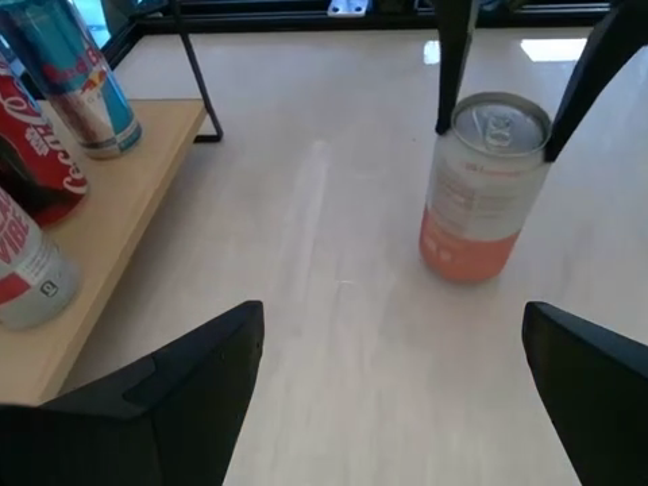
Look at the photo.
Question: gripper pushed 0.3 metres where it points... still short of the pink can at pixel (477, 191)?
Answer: no

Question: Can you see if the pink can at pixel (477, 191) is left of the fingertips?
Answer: no

